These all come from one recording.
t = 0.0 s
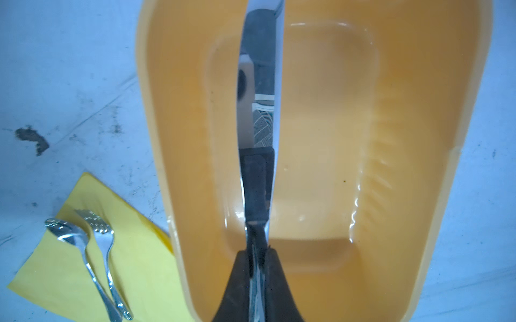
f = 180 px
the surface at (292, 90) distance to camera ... 14.9 cm
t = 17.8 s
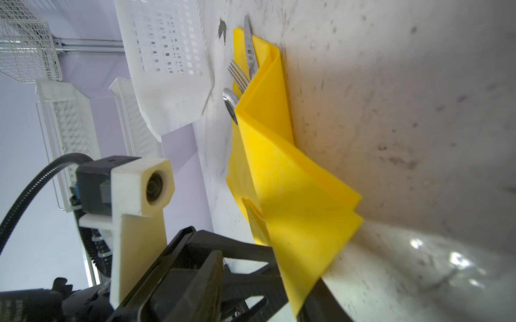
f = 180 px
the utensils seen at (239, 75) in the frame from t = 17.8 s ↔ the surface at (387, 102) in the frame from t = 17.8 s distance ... 13.0 cm
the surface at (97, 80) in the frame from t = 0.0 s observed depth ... 15.6 cm
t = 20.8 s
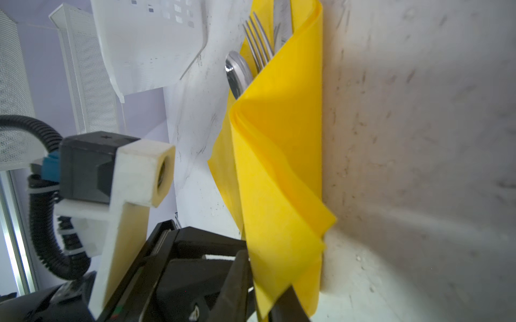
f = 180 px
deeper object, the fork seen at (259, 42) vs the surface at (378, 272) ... The fork seen at (259, 42)
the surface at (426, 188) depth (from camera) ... 6.8 cm
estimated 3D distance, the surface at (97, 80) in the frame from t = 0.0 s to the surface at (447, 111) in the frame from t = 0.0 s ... 25.1 cm
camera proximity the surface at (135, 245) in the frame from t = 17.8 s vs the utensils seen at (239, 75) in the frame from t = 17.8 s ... The surface at (135, 245) in the frame from t = 17.8 s
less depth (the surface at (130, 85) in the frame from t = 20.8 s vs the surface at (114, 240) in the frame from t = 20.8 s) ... The surface at (114, 240) in the frame from t = 20.8 s
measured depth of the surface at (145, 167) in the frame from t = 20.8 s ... 9.1 cm
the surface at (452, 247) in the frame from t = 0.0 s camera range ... 18.5 cm
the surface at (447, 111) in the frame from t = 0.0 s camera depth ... 9.9 cm
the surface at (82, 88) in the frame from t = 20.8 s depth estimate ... 42.4 cm
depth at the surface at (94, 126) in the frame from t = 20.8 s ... 49.1 cm
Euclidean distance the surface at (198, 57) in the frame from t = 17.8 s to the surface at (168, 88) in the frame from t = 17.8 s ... 6.7 cm
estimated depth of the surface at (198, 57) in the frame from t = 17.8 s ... 27.1 cm
